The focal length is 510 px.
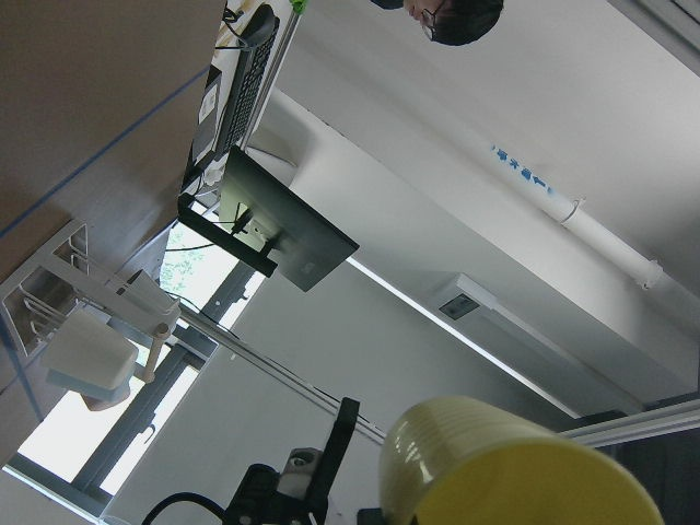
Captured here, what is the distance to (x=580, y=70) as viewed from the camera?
7.778ft

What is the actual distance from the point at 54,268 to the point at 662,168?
2749 millimetres

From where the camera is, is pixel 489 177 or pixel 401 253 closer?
pixel 489 177

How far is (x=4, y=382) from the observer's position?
75.8 cm

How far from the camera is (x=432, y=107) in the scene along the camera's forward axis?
2447 mm

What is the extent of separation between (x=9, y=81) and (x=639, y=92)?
2.59 meters

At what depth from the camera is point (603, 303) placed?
2555mm

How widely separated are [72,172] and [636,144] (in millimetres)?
2635

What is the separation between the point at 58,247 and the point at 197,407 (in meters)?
1.90

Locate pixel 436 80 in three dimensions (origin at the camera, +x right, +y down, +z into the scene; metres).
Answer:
(0.457, -0.978, 2.688)

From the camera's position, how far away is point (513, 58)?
2456 millimetres

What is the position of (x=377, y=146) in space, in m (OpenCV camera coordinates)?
(0.129, -0.565, 2.403)

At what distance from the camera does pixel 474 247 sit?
2.51m

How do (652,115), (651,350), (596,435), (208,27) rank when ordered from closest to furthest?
(208,27) < (596,435) < (652,115) < (651,350)

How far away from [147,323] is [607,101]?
97.73 inches

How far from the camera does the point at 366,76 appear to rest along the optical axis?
2.48 meters

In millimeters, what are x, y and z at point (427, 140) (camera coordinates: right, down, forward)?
(381, -622, 2532)

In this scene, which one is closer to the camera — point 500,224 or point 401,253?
point 500,224

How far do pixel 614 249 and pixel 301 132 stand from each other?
65.72 inches

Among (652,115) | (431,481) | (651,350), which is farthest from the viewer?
(651,350)

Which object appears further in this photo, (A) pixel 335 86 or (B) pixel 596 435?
(A) pixel 335 86

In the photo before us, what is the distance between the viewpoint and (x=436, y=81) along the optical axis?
268.9 centimetres

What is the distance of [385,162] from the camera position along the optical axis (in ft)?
7.82
